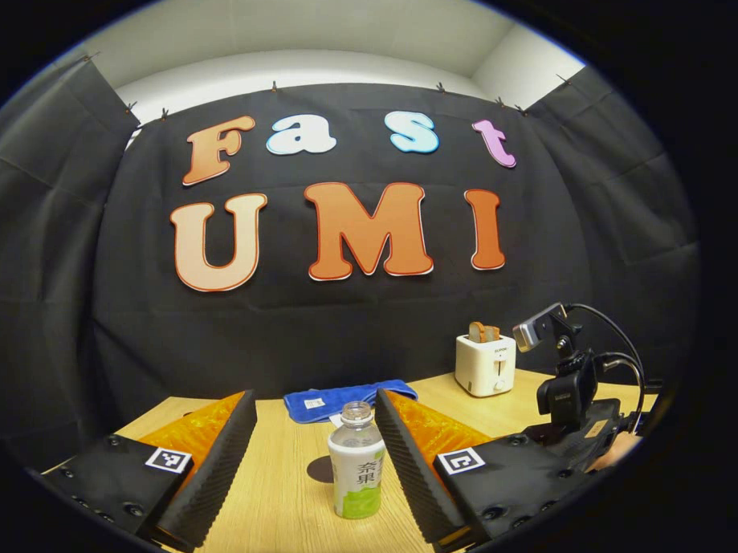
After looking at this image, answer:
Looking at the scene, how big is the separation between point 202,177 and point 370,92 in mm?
760

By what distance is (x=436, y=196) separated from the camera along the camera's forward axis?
751mm

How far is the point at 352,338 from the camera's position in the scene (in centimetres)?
67.4

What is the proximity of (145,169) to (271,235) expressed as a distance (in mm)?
626

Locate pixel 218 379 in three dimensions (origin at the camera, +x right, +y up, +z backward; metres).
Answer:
(-0.403, -0.329, -0.569)

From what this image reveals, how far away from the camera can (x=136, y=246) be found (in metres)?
0.533

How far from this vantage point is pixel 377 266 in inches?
26.96

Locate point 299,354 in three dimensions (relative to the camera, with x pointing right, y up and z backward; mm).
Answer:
(-179, -236, -634)

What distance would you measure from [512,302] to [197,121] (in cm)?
139.9

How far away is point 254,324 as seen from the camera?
59.6 cm

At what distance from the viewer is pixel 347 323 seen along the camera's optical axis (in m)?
0.667

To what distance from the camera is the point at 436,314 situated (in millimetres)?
750

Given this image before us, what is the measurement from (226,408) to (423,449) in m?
0.100

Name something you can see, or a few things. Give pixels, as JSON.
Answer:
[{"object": "water bottle", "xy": [356, 472]}, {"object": "table", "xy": [276, 513]}]

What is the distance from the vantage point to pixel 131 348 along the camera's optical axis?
486mm

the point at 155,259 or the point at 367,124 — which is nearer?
the point at 155,259

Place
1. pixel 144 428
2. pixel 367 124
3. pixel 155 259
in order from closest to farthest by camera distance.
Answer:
pixel 144 428 < pixel 155 259 < pixel 367 124

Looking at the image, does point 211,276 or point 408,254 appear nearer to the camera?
point 211,276
